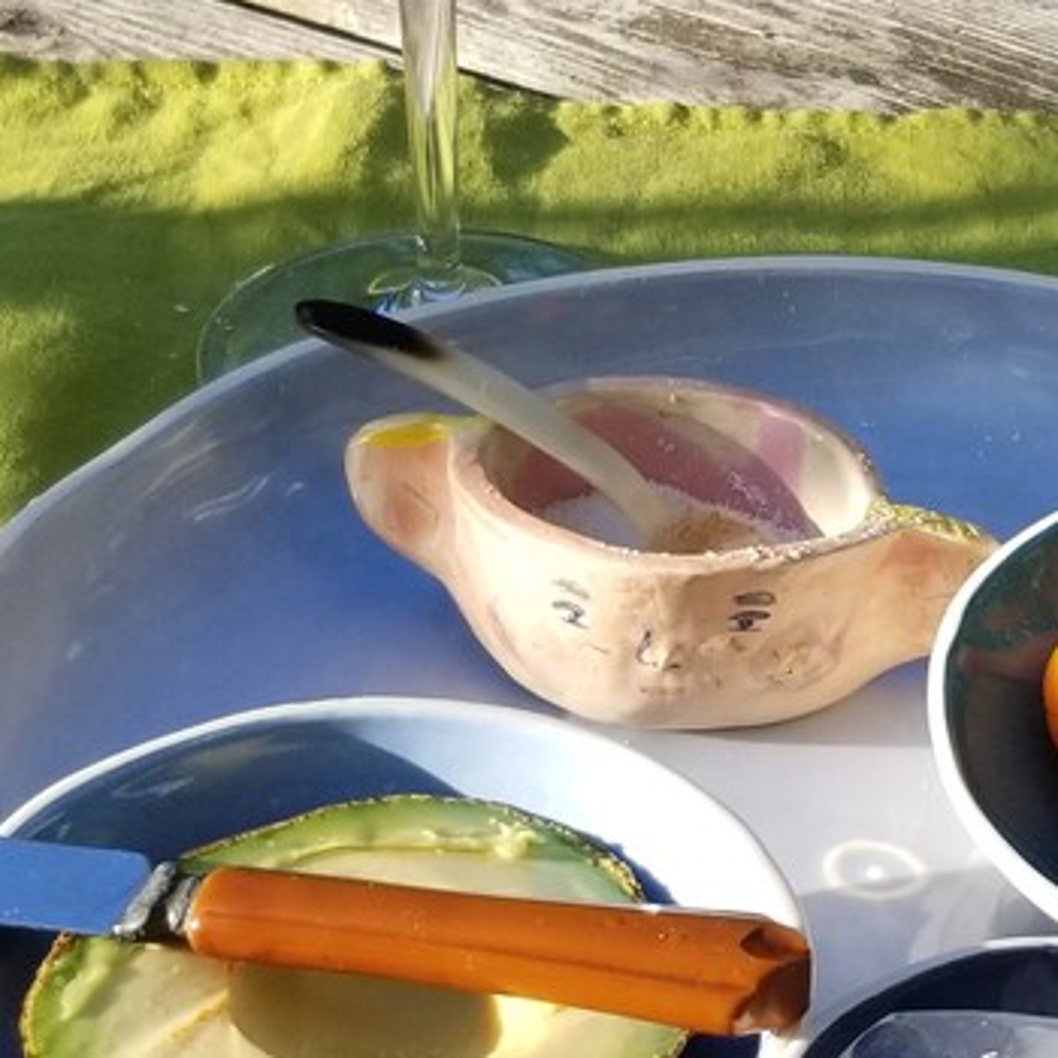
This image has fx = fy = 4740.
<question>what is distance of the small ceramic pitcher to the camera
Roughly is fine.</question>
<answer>27 in</answer>
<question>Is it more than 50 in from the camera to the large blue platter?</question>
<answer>nope</answer>
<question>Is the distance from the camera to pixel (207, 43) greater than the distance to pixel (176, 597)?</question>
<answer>yep</answer>
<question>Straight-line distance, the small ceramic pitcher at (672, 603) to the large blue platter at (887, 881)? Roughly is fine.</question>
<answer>2 in</answer>
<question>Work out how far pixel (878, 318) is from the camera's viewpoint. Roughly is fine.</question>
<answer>32 in</answer>
